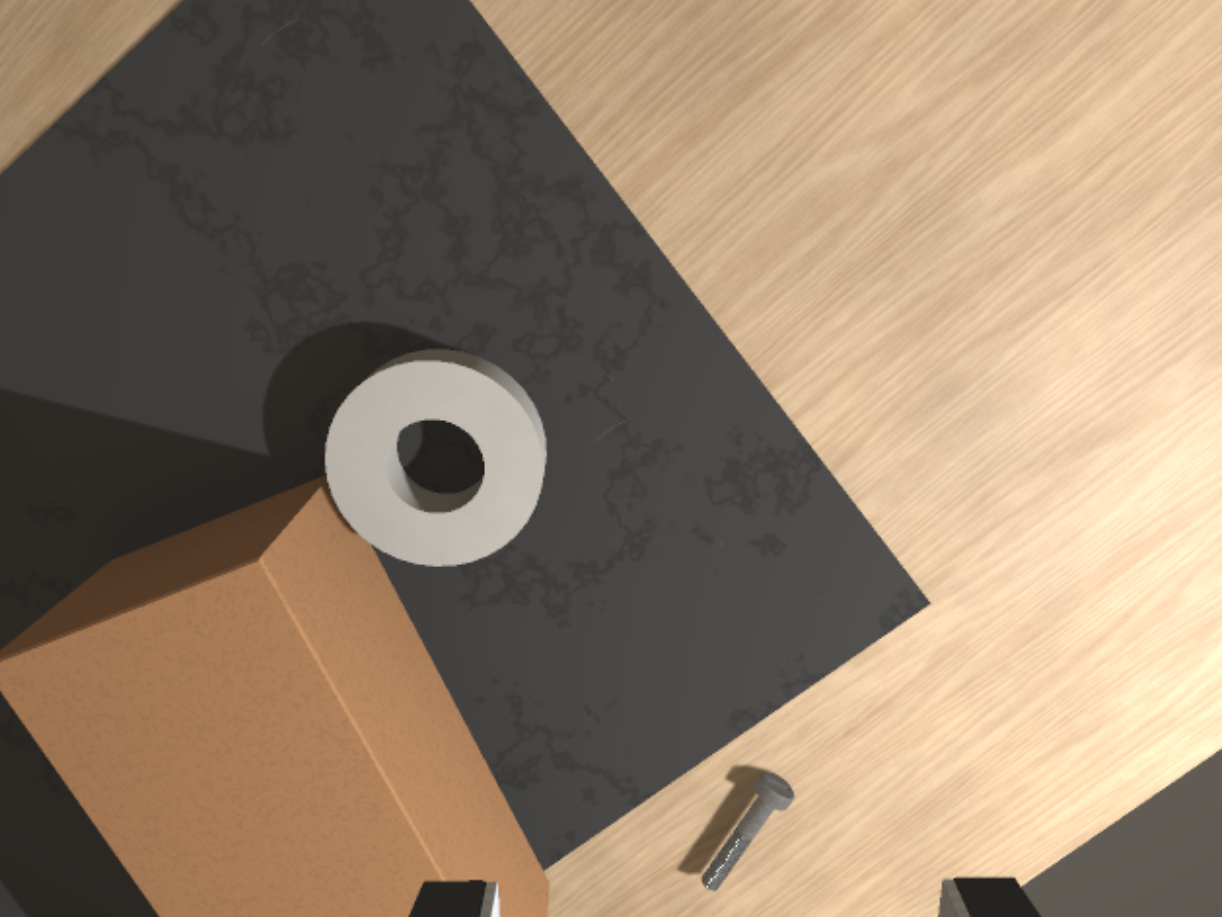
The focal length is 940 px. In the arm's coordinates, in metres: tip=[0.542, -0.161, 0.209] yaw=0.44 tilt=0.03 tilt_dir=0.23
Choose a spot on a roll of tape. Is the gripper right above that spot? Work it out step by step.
Roll of tape: pixel (411, 507)
Where the gripper would land: (651, 477)
Gap right in the picture ≈ -0.079 m
Gap up in the picture ≈ -0.003 m
Picture right, in the arm's axes = (cos(yaw), sin(yaw)) = (cos(0.44), sin(0.44)) = (0.905, 0.426)
Picture up, in the arm's axes = (-sin(yaw), cos(yaw)) = (-0.426, 0.905)
Move = gap right · picture right + gap up · picture up = -0.079 · (0.905, 0.426) + (-0.003) · (-0.426, 0.905) = (-0.070, -0.036) m
New position = tip + move = (0.542, -0.161) + (-0.070, -0.036) = (0.472, -0.197) m
Distance to move = √((-0.070)² + (-0.036)²) = 0.079 m
Lined up (within 0.02 m)? 0.079 ≥ 0.02, so no
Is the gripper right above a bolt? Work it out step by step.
Bolt: pixel (750, 826)
Where the gripper would land: (651, 477)
Gap right in the picture ≈ 0.039 m
Gap up in the picture ≈ -0.139 m
Picture right, in the arm's axes = (cos(yaw), sin(yaw)) = (cos(0.44), sin(0.44)) = (0.905, 0.426)
Picture up, in the arm's axes = (-sin(yaw), cos(yaw)) = (-0.426, 0.905)
Move = gap right · picture right + gap up · picture up = 0.039 · (0.905, 0.426) + (-0.139) · (-0.426, 0.905) = (0.095, -0.109) m
New position = tip + move = (0.542, -0.161) + (0.095, -0.109) = (0.637, -0.270) m
Distance to move = √(0.095² + (-0.109)²) = 0.145 m
Lined up (within 0.02 m)? 0.145 ≥ 0.02, so no
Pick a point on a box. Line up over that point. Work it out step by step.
Box: pixel (265, 731)
Where the gripper would land: (651, 477)
Gap right in the picture ≈ -0.113 m
Gap up in the picture ≈ -0.051 m
Picture right, in the arm's axes = (cos(yaw), sin(yaw)) = (cos(0.44), sin(0.44)) = (0.905, 0.426)
Picture up, in the arm's axes = (-sin(yaw), cos(yaw)) = (-0.426, 0.905)
Move = gap right · picture right + gap up · picture up = -0.113 · (0.905, 0.426) + (-0.051) · (-0.426, 0.905) = (-0.081, -0.094) m
New position = tip + move = (0.542, -0.161) + (-0.081, -0.094) = (0.461, -0.255) m
Distance to move = √((-0.081)² + (-0.094)²) = 0.124 m
Already lined up (within 0.02 m)? 0.124 ≥ 0.02, so no
